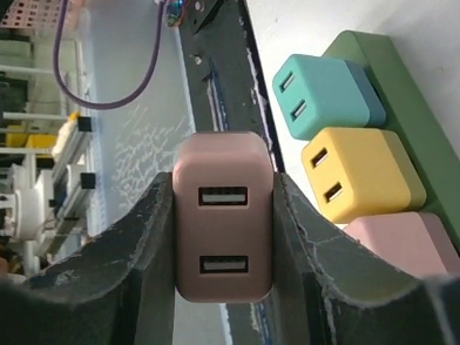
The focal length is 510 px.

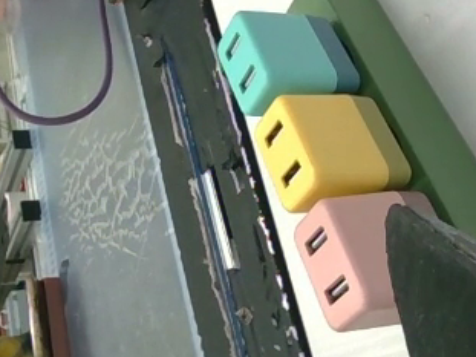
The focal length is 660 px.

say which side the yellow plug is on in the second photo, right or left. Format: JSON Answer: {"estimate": "right"}
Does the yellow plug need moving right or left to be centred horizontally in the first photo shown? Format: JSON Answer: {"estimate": "left"}
